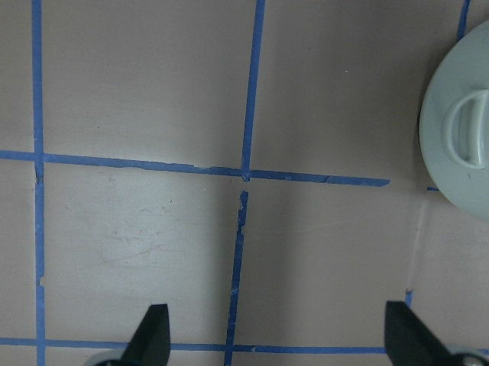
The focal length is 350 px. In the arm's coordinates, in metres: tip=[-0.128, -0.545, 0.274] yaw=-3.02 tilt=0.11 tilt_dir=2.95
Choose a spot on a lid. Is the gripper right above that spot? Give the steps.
Lid: at (454, 120)
Spot straight below the gripper: (235, 198)
Offset right in the picture ~ 0.202 m
Offset up in the picture ~ 0.088 m
Picture right, in the arm's axes = (cos(yaw), sin(yaw)) = (cos(-3.02), sin(-3.02)) = (-0.993, -0.121)
Picture up, in the arm's axes = (-sin(yaw), cos(yaw)) = (0.121, -0.993)
Move = offset right * picture right + offset up * picture up = 0.202 * (-0.993, -0.121) + 0.088 * (0.121, -0.993) = (-0.190, -0.112) m
Target = tip + move = (-0.128, -0.545) + (-0.190, -0.112) = (-0.318, -0.657) m
Distance to move = sqrt((-0.190)**2 + (-0.112)**2) = 0.221 m
Lined up (within 0.02 m)? 0.221 >= 0.02, so no
